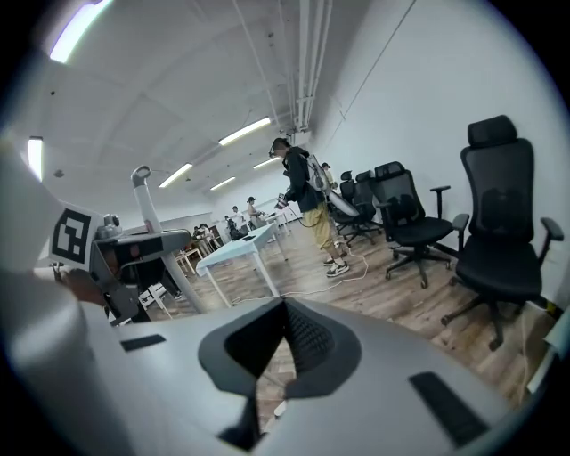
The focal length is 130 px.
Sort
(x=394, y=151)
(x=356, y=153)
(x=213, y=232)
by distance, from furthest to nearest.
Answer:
1. (x=213, y=232)
2. (x=356, y=153)
3. (x=394, y=151)

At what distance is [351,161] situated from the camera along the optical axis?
90.81 inches

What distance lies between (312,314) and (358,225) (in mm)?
2312

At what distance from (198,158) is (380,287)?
4.970m

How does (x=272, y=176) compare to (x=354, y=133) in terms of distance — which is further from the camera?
(x=272, y=176)

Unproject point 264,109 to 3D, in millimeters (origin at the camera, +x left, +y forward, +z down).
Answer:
(509, 2593, -2940)

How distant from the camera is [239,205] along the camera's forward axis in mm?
4830

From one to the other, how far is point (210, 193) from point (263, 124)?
3572mm

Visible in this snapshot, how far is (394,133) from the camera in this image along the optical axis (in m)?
1.056

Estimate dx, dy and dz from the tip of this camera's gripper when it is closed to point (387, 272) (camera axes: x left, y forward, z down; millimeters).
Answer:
(-991, 980, 353)

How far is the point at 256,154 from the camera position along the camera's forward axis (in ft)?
14.895

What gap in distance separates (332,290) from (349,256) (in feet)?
2.295

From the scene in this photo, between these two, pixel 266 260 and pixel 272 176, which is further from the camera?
pixel 272 176

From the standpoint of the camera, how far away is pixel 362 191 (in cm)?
206.1

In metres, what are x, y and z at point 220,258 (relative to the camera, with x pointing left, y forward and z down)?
(0.718, 1.373, 0.305)

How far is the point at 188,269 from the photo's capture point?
4378mm

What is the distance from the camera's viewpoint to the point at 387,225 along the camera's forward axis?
102.8 centimetres

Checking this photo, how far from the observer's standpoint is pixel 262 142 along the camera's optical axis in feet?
12.995

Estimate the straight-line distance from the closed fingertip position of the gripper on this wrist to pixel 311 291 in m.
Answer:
1.475

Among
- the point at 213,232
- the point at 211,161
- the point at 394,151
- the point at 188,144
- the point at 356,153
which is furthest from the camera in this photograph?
the point at 213,232

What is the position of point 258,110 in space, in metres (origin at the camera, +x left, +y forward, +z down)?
(0.654, 2.565, -2.892)

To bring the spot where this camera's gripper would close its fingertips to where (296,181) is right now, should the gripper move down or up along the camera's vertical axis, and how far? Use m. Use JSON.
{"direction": "up", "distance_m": 0.559}

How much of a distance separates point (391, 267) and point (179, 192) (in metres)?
6.034

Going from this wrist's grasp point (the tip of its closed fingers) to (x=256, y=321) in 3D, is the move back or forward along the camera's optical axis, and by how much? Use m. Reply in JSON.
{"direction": "back", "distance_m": 0.037}

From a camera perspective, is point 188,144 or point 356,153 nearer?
point 356,153

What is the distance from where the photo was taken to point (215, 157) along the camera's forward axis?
12.019ft

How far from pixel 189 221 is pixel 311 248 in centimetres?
459.5
